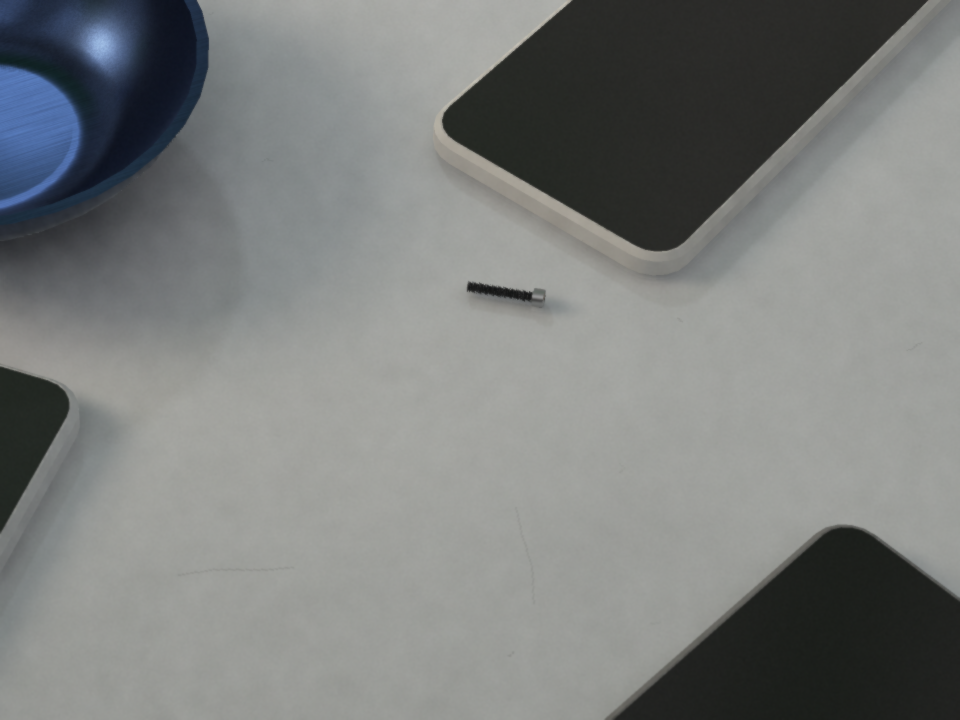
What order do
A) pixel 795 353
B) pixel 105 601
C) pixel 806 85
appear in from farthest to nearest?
pixel 806 85 → pixel 795 353 → pixel 105 601

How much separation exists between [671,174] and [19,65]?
0.562 feet

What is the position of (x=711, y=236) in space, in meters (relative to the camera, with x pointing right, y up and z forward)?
(0.058, 0.031, 0.647)

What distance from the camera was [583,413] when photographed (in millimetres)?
612

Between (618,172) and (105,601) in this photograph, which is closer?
(105,601)

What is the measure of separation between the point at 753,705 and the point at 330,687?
9.1 centimetres

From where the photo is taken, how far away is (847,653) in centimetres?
56.1

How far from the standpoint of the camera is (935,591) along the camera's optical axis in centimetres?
57.3

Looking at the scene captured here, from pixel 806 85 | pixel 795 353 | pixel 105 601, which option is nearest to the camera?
pixel 105 601

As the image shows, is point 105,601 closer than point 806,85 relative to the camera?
Yes

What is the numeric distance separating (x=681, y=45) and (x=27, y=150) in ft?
0.569

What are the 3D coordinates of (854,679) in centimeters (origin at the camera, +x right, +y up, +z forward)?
(8.1, -6.9, 55.7)

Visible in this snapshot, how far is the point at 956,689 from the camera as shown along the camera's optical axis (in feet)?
1.826

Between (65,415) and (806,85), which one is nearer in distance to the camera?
(65,415)

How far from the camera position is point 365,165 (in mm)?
661

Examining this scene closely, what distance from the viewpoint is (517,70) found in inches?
26.59

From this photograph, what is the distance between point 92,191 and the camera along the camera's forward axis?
1.983 feet

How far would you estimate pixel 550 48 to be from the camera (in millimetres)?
682

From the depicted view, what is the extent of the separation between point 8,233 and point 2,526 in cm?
7.4

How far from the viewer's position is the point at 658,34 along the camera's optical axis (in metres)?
0.688

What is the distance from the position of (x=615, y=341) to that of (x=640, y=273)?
0.94 inches

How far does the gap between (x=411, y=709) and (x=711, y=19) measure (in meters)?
0.229

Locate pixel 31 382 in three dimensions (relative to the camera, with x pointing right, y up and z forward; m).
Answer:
(-0.104, -0.005, 0.597)
